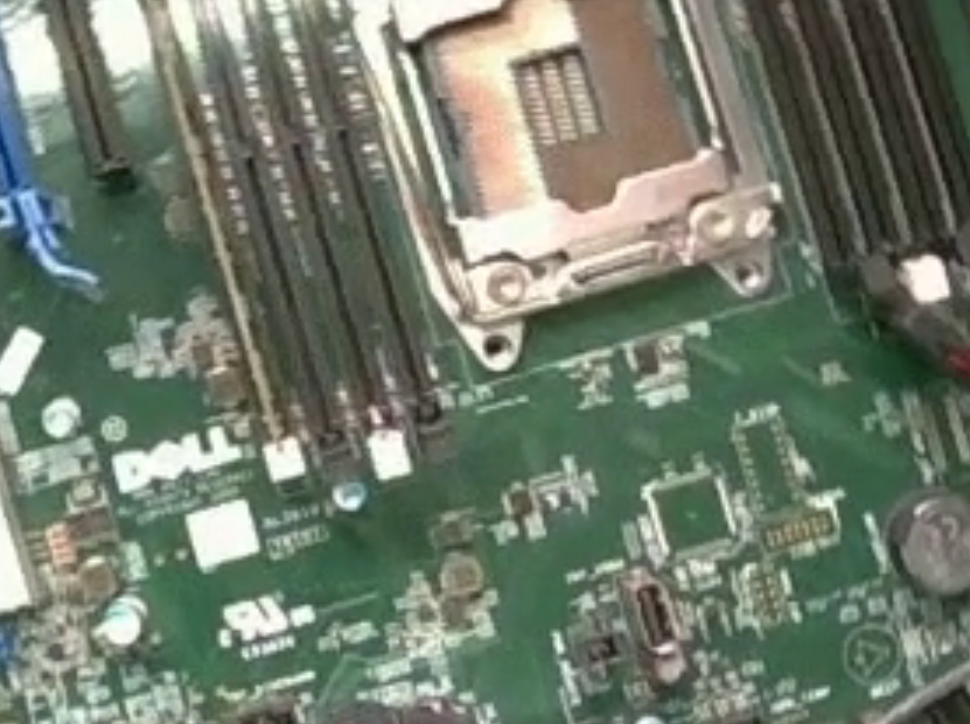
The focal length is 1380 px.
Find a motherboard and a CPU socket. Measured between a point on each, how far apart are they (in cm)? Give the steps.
Motherboard: at (299, 33), depth ≈ 29.3 cm
CPU socket: at (569, 127), depth ≈ 29.3 cm
Difference across the image ≈ 6.1 cm
Depth difference = 29.3 - 29.3 = 0.0 cm
Total distance = √(difference across the image² + depth difference²) = √(6.1² + 0.0²) = 6.1 cm
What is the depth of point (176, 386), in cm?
29.3
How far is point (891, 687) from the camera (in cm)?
29.2
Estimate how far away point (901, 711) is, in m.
0.272
